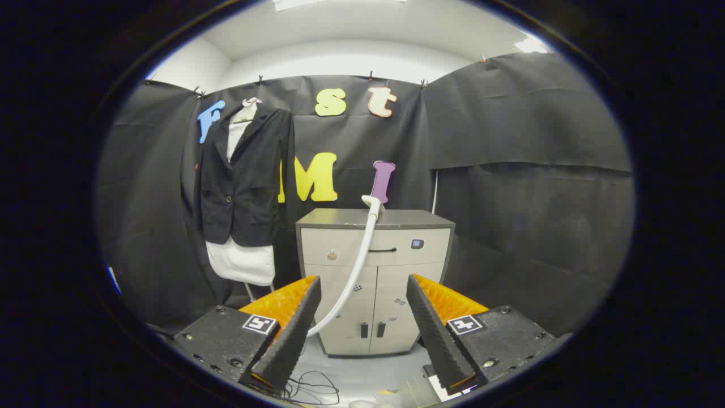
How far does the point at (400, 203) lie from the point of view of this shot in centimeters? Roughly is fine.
Estimated at 115 centimetres.
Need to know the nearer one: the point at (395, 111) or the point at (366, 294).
That's the point at (366, 294).
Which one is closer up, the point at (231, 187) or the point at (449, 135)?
The point at (231, 187) is closest.
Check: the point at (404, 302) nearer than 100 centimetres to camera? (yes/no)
yes
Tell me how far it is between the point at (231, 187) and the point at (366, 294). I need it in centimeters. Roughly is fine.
Roughly 68 centimetres.
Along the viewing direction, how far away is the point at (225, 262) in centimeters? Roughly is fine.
51 centimetres from the camera.
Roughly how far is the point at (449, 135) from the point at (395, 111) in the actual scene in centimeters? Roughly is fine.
I'd say 40 centimetres.
